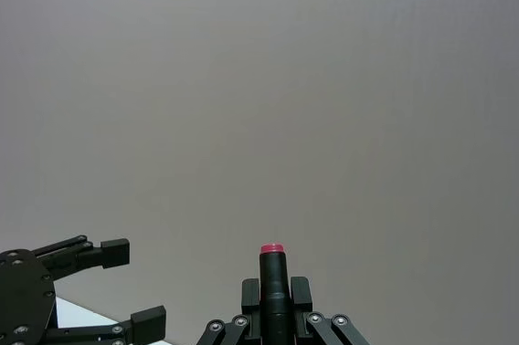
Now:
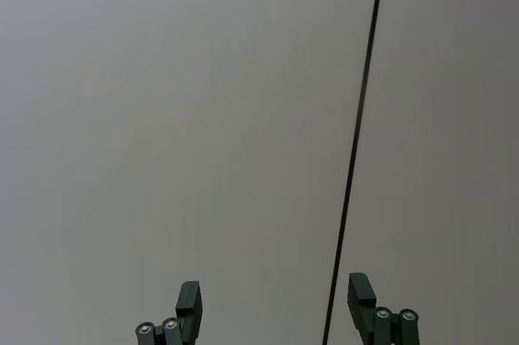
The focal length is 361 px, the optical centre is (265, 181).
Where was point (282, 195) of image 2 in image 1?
out of view
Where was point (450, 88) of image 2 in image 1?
out of view
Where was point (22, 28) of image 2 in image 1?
out of view
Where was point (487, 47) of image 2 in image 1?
out of view
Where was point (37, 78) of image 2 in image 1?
[295, 40]
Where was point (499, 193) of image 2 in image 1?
out of view
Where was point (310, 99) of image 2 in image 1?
out of view
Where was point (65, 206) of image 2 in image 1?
[319, 169]
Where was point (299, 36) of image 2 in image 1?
out of view
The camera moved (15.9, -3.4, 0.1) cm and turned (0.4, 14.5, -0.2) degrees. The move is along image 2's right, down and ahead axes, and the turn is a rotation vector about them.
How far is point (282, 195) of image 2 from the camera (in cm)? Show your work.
Match in image 1: out of view, so can't triangulate
Depth by eye ≈ 30.3 cm
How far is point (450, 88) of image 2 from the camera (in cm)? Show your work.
Match in image 1: out of view, so can't triangulate
Depth by eye ≈ 26.3 cm
